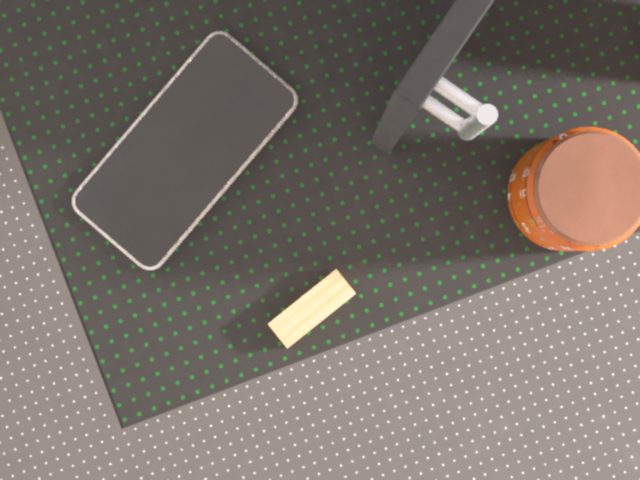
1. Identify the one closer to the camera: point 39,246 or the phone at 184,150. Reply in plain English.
The phone at 184,150, by the look of it.
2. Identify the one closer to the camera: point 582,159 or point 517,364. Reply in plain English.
Point 582,159, by the look of it.
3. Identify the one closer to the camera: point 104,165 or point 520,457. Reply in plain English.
Point 104,165, by the look of it.
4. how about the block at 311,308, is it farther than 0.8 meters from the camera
yes
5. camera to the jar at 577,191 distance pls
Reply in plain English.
Close to 1.2 meters.
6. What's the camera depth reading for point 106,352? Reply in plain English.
Looks like 1.4 meters.
